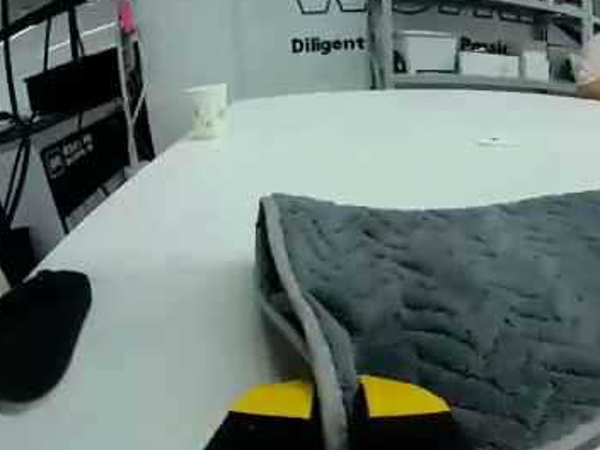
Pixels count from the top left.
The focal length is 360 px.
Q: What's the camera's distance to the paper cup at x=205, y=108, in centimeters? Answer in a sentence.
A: From where the picture was taken, the paper cup at x=205, y=108 is about 54.3 cm away.
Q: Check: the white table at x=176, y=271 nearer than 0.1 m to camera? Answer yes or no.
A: no
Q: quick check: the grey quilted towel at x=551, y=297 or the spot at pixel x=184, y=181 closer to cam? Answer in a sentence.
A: Out of the grey quilted towel at x=551, y=297 and the spot at pixel x=184, y=181, closest to the camera is the grey quilted towel at x=551, y=297.
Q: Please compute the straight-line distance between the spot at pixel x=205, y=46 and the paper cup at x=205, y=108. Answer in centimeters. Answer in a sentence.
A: The straight-line distance between the spot at pixel x=205, y=46 and the paper cup at x=205, y=108 is 212.4 cm.
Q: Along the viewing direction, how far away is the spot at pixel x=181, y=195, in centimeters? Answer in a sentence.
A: The spot at pixel x=181, y=195 appears at a camera distance of 35.6 cm.
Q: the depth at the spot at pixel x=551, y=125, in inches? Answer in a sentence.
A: Looking through the camera, the spot at pixel x=551, y=125 is about 20.9 in away.
